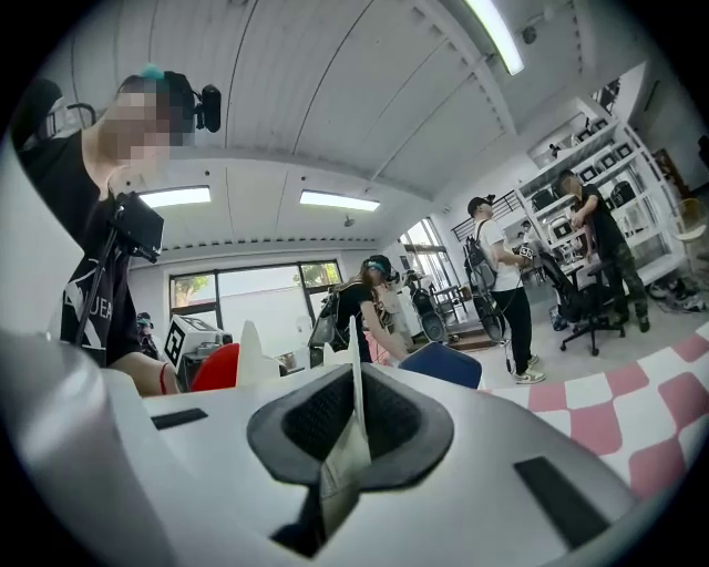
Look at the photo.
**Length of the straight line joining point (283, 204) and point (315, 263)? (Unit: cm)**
about 175.5cm

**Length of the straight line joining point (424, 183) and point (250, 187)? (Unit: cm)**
about 283.0cm

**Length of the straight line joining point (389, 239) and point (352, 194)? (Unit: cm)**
about 191.9cm

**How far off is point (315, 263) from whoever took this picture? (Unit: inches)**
about 152.6in

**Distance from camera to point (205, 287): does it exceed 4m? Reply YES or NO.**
NO

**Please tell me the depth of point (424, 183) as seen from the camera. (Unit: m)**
about 2.692m

